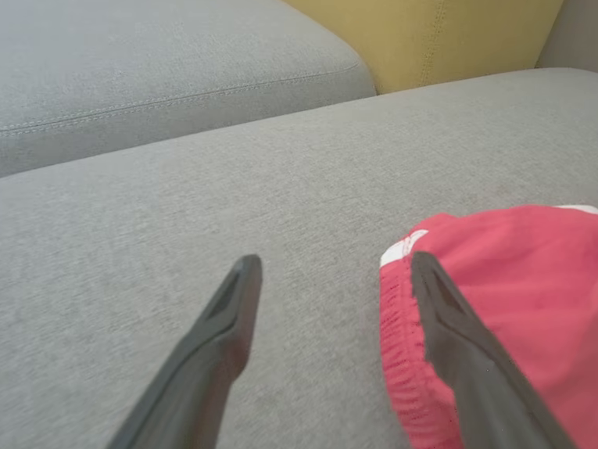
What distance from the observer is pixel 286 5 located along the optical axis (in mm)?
741

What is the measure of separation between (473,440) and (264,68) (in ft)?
1.691

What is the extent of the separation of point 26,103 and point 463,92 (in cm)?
46.9

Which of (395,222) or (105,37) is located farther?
(105,37)

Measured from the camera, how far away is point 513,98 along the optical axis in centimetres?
40.0

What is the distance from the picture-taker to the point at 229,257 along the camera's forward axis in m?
0.215

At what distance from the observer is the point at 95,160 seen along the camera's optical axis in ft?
1.030

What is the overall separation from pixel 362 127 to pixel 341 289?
0.618 feet

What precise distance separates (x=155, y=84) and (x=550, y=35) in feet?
2.216

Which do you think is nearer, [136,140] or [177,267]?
[177,267]

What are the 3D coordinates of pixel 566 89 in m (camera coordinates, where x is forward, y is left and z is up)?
(0.444, -0.333, 0.169)

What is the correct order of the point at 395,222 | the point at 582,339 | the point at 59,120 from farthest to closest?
the point at 59,120
the point at 395,222
the point at 582,339

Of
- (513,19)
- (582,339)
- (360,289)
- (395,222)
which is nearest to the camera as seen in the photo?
(582,339)

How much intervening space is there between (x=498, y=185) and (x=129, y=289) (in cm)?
24.8

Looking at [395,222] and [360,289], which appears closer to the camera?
[360,289]

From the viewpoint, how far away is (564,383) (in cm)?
11.0

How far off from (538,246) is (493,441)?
0.440 ft

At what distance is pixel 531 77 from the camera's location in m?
0.486

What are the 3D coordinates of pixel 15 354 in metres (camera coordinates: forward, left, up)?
(0.175, 0.125, -0.058)

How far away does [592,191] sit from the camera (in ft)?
0.879

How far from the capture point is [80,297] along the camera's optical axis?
0.198 metres

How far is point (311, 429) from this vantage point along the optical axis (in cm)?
15.1

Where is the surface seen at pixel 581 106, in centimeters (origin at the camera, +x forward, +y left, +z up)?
(39.2, -31.2, 13.1)
